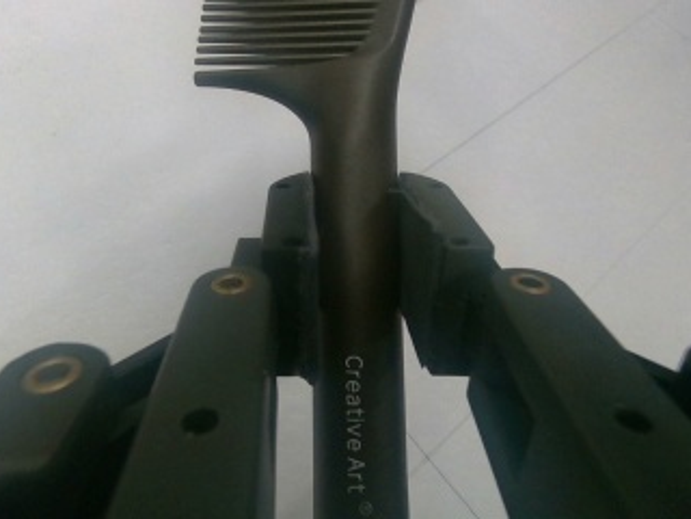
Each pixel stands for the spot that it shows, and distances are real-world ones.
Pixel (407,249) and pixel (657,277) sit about 18.8cm from each other.
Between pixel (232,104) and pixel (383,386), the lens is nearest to pixel (383,386).
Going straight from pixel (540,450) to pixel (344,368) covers 3.9cm.
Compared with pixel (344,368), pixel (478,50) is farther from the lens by 18.2cm.
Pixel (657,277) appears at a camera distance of 22.7cm.
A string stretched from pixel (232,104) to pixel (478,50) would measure 14.6cm.
